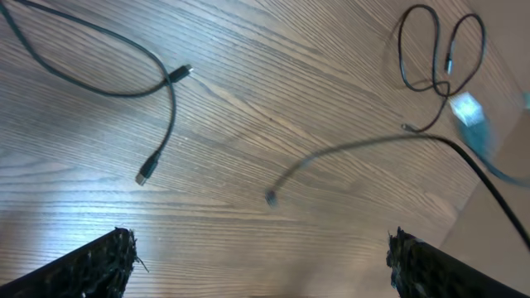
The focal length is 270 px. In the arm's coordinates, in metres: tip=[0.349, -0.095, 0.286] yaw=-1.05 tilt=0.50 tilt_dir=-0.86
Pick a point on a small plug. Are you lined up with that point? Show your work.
Small plug: at (147, 168)
Spot straight below the gripper: (155, 100)
Gap right in the picture ≈ -0.021 m
Gap up in the picture ≈ -0.089 m
Picture right, in the arm's axes = (cos(yaw), sin(yaw)) = (cos(-1.05), sin(-1.05)) = (0.498, -0.867)
Picture up, in the arm's axes = (-sin(yaw), cos(yaw)) = (0.867, 0.498)
Move = gap right · picture right + gap up · picture up = -0.021 · (0.498, -0.867) + (-0.089) · (0.867, 0.498) = (-0.088, -0.026) m
New position = tip + move = (0.349, -0.095) + (-0.088, -0.026) = (0.261, -0.121) m
Distance to move = √((-0.088)² + (-0.026)²) = 0.092 m
Lined up (within 0.02 m)? 0.092 ≥ 0.02, so no
